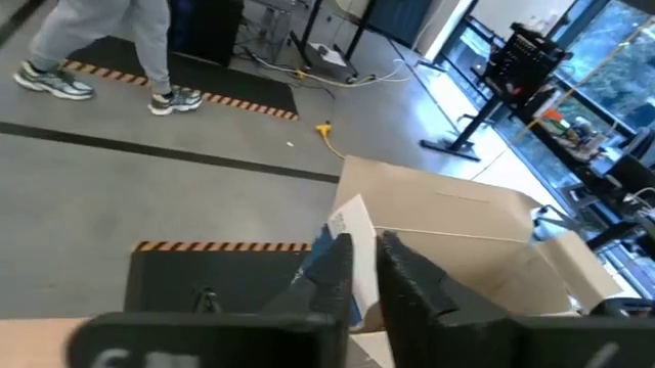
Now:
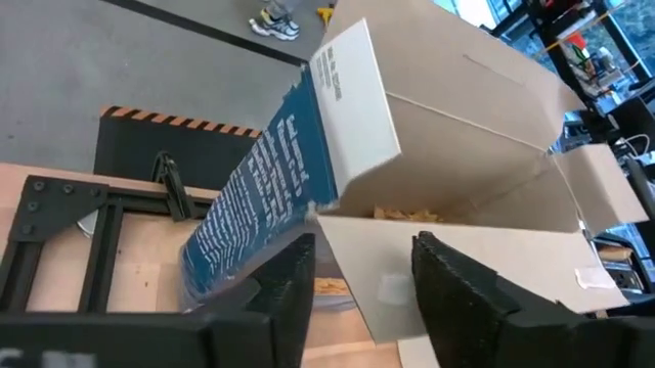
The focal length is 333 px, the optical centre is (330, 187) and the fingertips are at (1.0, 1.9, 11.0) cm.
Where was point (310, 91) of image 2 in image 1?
[330, 242]
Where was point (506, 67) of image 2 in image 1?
[472, 193]
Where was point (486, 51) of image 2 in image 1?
[454, 187]
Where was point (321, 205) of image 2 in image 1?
[352, 326]
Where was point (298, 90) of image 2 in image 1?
[321, 239]
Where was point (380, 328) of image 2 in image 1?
out of view
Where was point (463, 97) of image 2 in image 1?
[443, 215]
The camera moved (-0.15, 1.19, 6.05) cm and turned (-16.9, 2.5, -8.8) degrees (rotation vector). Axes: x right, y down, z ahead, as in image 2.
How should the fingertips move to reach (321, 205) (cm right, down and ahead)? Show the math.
In image 1: (352, 326)
Lens distortion: small
Corrected for the turn = (352, 326) rotated by (16.9, -2.5, 8.8) degrees = (324, 221)
Shift in y = 221 − 205 = 16 px
Pixels from centre = 221 − 187 = 34 px
Depth = (focal length × move down − pixels from centre × move ahead) / shift = (333 × 1.19 − 34 × 6.05) / 16 = (396.27 − 205.7) / 16 = 190.57 / 16 = 11.9 cm
Right of the camera = (x − centre x) × depth / focal length = (321 − 330) × 11.9 / 333 = -0.3 cm
Down from the camera = (y − centre y) × depth / focal length = (205 − 187) × 11.9 / 333 = 0.6 cm
Offset = (right, down, depth) − fingertips = (-0.3, 0.6, 11.9) − (1.0, 1.9, 11.0) = (-1.3, -1.3, 0.9) cm
Would closing now pinch that exact spot? maybe
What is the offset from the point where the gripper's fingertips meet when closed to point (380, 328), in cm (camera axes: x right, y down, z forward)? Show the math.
In image 1: out of view, so can't triangulate
Depth ≈ 9.9 cm
Right of the camera = (x − centre x) × depth / focal length = (380 − 330) × 9.9 / 333 = 1.5 cm
Down from the camera = (y − centre y) × depth / focal length = (328 − 187) × 9.9 / 333 = 4.2 cm
Offset = (right, down, depth) − fingertips = (1.5, 4.2, 9.9) − (1.0, 1.9, 11.0) = (0.5, 2.3, -1.1) cm
Would closing now pinch that exact spot? no
